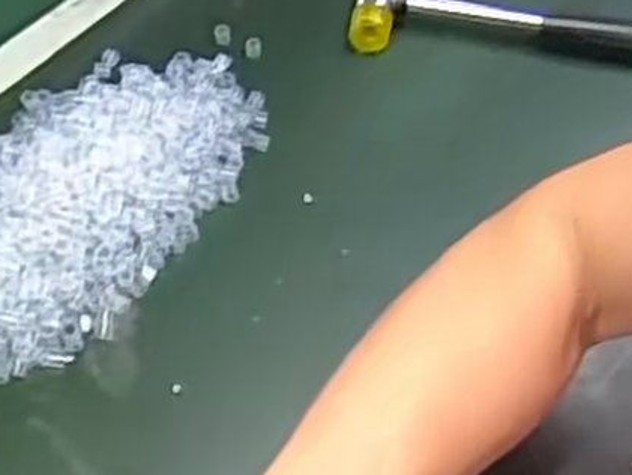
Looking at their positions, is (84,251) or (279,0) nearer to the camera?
(84,251)

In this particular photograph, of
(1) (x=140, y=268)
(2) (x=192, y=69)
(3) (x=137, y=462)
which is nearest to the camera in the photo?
(3) (x=137, y=462)

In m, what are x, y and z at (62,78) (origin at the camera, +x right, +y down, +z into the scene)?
(-0.146, -0.091, 0.601)

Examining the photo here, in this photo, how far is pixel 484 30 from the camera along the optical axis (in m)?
0.617

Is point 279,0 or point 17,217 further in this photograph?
point 279,0

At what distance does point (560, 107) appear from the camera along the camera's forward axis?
2.018 ft

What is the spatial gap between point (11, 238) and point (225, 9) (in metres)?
0.202

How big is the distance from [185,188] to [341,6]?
0.172 meters

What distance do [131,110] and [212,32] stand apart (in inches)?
3.32

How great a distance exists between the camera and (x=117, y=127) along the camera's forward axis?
1.857 ft

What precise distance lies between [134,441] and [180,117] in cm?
18.0

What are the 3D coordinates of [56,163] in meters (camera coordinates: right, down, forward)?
(-0.137, -0.039, 0.554)

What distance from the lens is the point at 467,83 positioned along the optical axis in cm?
61.4

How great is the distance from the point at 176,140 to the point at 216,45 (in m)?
0.088

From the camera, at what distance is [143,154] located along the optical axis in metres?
0.558

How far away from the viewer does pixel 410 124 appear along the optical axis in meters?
0.617

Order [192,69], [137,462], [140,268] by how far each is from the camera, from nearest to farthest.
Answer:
1. [137,462]
2. [140,268]
3. [192,69]

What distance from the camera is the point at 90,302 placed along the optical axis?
52.4 centimetres

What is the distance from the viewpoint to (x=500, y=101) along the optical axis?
2.015 feet

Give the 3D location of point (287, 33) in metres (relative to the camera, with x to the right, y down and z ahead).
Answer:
(-0.017, -0.123, 0.633)

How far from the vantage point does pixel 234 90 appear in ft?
1.942

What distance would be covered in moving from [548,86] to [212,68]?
0.197 meters
